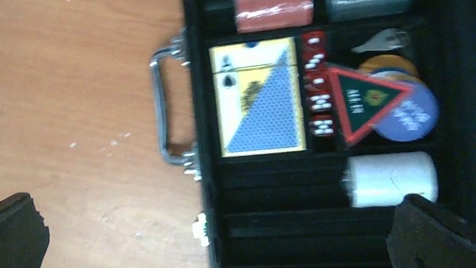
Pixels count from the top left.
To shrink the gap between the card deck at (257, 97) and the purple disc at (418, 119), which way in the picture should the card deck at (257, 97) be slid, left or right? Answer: right
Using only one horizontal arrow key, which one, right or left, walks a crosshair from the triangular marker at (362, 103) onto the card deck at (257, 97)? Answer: left
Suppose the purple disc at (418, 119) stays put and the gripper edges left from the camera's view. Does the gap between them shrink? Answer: no
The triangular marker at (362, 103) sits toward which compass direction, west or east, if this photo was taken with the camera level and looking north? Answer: east
